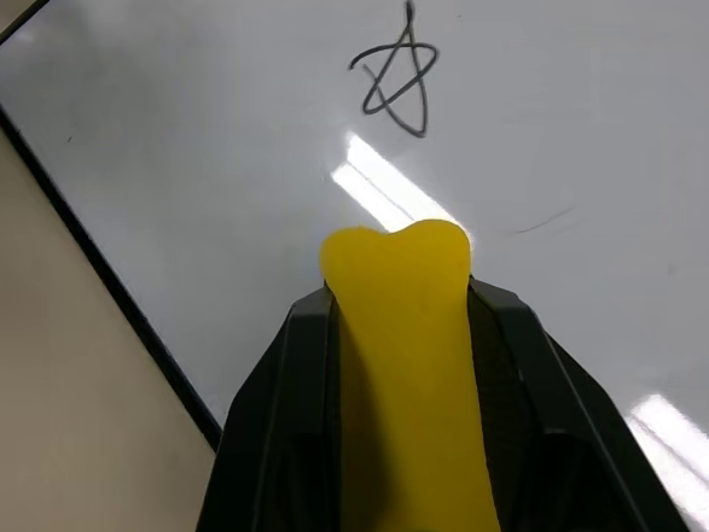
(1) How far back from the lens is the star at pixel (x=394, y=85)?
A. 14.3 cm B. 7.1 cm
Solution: A.
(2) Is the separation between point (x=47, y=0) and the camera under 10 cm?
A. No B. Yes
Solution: A.
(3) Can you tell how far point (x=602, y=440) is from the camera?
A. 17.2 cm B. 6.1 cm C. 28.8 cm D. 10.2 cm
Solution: B.
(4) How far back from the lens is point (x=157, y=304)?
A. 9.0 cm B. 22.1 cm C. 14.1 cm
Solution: C.
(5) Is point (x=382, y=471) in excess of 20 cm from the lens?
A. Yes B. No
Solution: B.
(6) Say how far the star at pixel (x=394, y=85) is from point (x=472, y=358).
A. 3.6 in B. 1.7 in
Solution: A.
